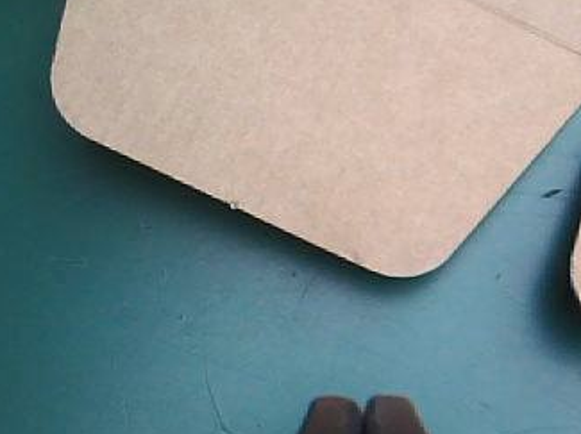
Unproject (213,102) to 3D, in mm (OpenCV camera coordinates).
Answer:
(-22, -33, 254)

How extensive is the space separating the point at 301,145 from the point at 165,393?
0.084 m

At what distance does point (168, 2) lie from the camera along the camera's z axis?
259 mm

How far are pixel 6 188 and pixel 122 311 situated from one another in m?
0.054

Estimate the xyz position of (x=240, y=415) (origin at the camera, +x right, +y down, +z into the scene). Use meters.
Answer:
(-0.015, 0.059, 0.262)

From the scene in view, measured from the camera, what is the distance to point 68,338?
269mm

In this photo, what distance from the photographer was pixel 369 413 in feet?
0.364

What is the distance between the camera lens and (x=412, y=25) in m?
0.258

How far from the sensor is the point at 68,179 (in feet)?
0.921

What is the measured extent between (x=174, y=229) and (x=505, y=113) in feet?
0.348

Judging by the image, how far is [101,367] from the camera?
10.50 inches

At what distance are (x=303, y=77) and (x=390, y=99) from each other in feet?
0.085

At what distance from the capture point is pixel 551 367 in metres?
0.262

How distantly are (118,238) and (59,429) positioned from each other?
0.059m

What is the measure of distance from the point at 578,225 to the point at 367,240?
7.0 cm

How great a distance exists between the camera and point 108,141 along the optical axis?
0.254 m

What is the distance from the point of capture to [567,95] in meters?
0.257

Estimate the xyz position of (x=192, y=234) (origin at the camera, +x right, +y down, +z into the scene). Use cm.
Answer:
(-3.0, 0.6, 27.5)
